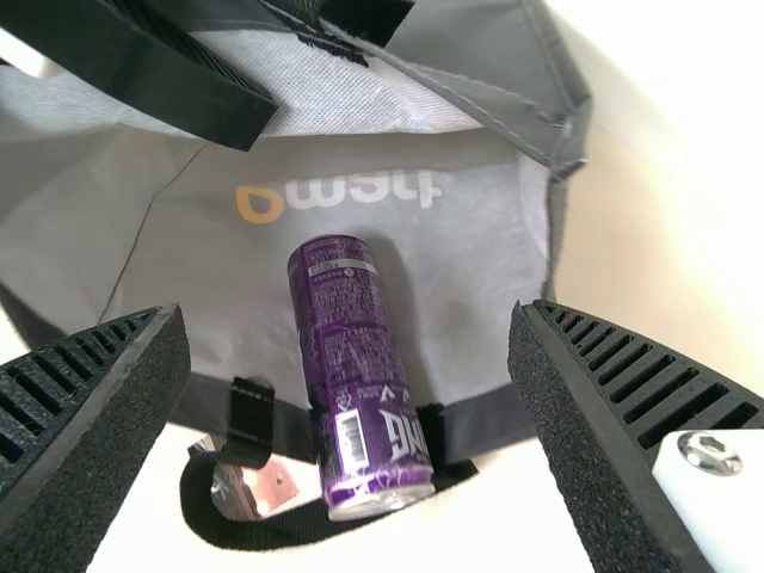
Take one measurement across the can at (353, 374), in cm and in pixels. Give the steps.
True span ~ 5.2 cm
Edges: (305, 383), (402, 367)
Span in pixels = sqrt((402 - 305)**2 + (383 - 367)**2) = 98 px
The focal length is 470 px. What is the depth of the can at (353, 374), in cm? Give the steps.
Depth = focal length * true span / span in pixels = 470 * 5.2 / 98 = 24.9 cm
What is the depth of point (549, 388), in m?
0.09
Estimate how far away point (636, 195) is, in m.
0.38
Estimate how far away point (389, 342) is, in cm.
26.1
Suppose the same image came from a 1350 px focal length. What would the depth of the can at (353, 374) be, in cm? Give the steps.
Depth = focal length * true span / span in pixels = 1350 * 5.2 / 98 = 71.6 cm
